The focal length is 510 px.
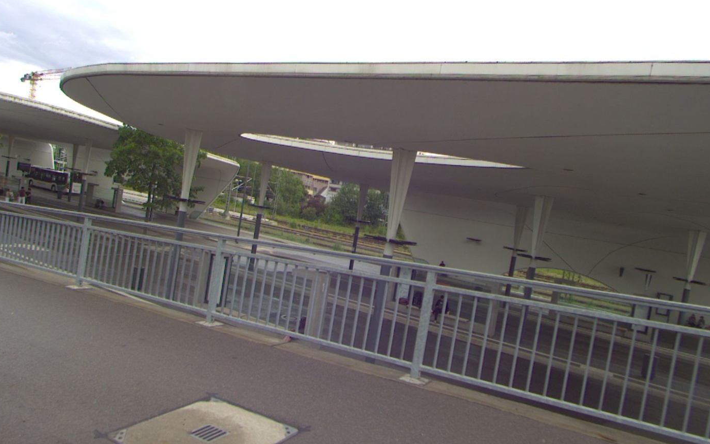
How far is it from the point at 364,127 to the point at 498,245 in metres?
33.9

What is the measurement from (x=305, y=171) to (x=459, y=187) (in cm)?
1162

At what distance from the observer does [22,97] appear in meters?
28.2

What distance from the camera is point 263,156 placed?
28546 mm

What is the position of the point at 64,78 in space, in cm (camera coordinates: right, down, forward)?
(-1021, -483, 1747)

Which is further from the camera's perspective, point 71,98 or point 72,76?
point 71,98

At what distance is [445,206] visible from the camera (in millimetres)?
46552

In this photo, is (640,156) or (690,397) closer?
(640,156)

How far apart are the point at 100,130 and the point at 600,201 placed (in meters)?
31.0

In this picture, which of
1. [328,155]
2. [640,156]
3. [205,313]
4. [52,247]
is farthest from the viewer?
[328,155]

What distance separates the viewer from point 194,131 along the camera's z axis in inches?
791

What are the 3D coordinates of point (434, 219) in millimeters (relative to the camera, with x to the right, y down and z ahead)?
(7364, -154, 47572)

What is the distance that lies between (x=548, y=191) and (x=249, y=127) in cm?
1304

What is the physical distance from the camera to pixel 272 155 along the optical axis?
92.8 ft

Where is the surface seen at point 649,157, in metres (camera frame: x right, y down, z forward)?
(6.10, -1.29, 10.83)

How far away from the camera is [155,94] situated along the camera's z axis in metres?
15.5

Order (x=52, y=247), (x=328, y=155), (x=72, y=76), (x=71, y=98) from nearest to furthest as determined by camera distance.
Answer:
(x=52, y=247) < (x=72, y=76) < (x=71, y=98) < (x=328, y=155)

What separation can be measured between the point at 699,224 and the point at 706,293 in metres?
13.4

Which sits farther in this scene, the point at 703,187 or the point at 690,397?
the point at 690,397

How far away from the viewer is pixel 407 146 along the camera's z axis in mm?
14827

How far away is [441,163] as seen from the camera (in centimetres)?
2331

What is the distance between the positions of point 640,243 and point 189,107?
119ft

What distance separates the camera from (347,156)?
2587 centimetres
